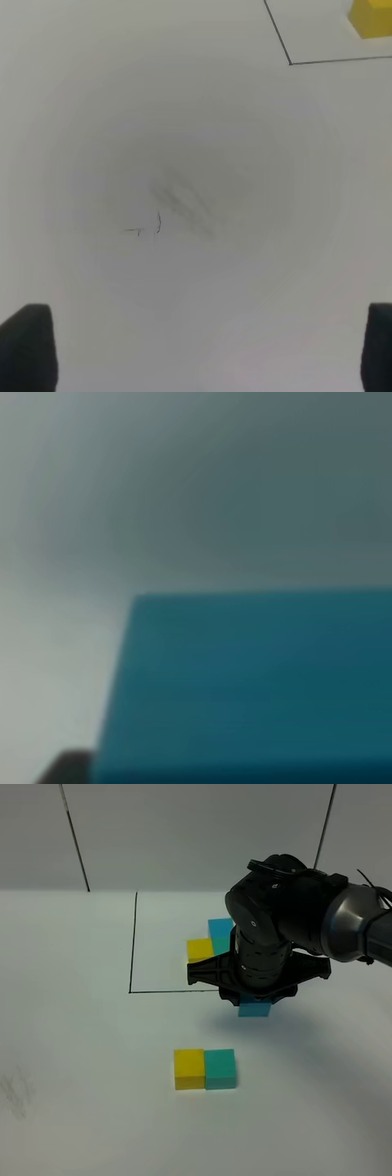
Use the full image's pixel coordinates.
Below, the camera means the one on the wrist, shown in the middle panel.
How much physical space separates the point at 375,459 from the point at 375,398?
0.40 inches

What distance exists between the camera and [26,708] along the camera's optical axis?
0.21 metres

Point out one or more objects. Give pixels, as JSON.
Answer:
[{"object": "blue cube", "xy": [340, 755]}]

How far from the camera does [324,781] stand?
0.10 meters

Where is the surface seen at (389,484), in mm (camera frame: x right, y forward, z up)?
(32, 197, 17)

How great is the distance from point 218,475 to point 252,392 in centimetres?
1.5

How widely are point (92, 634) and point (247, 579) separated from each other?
28 mm

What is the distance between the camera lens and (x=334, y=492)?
0.646ft

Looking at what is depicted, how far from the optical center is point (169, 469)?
200mm

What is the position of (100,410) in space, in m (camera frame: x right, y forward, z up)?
(-0.016, 0.199, 0.030)

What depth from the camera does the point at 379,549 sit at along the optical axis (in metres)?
0.20

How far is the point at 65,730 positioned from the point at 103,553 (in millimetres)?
31

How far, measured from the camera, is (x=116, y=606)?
20.4 cm

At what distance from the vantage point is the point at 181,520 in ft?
0.66

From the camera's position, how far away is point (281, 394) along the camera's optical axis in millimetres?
197
